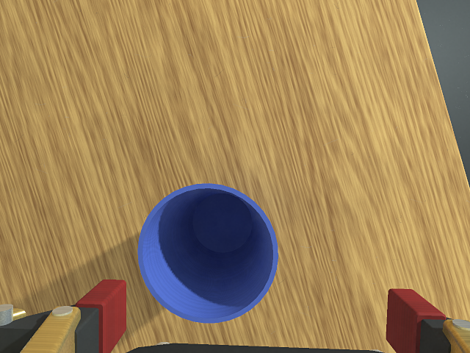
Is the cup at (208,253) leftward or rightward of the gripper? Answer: left
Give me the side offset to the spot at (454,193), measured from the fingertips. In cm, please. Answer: right by 18.3
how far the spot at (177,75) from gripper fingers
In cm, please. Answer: 25.1
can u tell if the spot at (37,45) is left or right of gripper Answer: left
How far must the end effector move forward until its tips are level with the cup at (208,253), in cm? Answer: 19.3
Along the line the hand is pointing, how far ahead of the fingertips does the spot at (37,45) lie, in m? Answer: 0.212
